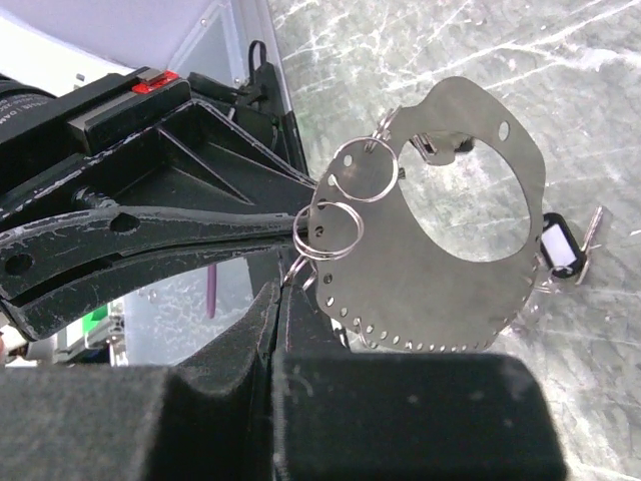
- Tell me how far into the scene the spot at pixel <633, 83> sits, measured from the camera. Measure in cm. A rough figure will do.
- approx. 27 cm
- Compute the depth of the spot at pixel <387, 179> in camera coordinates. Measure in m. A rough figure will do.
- approx. 0.17 m
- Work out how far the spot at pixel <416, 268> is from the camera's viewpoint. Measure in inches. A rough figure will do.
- approx. 7 in
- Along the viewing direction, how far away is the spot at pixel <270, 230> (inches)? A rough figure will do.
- approx. 6 in
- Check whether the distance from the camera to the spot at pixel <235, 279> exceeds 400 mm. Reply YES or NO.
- YES
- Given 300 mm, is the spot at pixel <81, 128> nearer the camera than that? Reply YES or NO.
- YES
